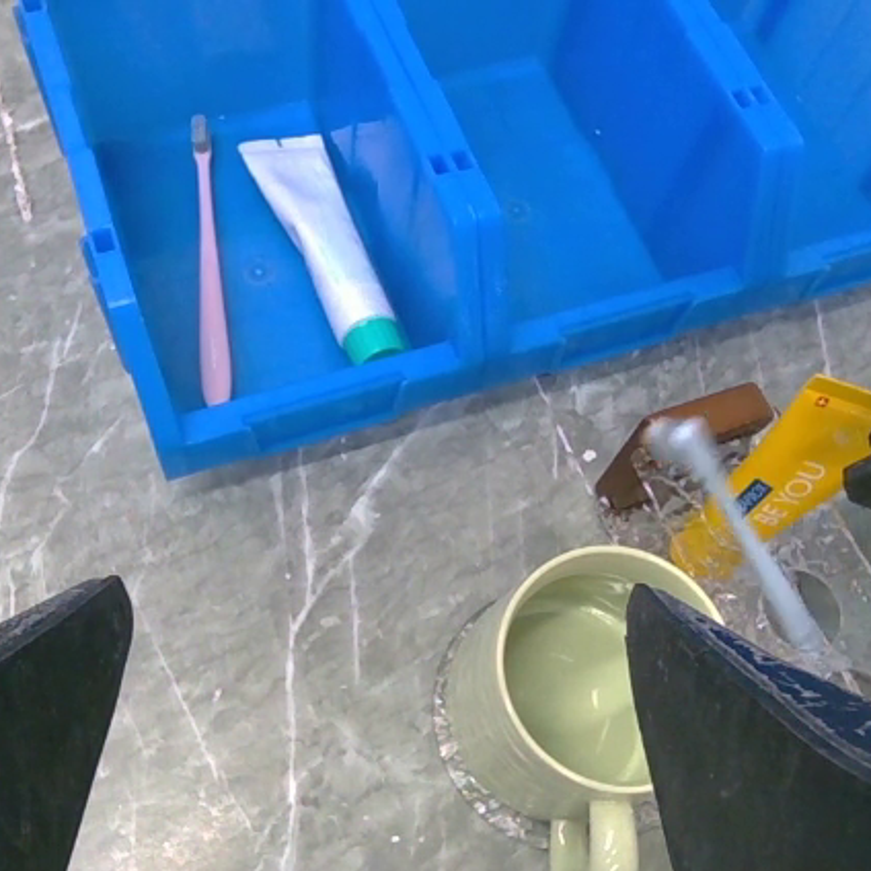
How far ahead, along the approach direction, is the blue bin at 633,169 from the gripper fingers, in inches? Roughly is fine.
15 in.

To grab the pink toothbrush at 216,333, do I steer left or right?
Easy: left.

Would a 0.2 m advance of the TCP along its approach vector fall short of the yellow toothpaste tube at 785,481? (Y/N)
N

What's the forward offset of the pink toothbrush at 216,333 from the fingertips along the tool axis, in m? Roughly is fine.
Close to 0.27 m.

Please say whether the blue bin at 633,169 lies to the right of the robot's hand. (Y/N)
Y

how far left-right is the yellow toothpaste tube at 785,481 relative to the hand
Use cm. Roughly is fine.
Around 15 cm to the right.

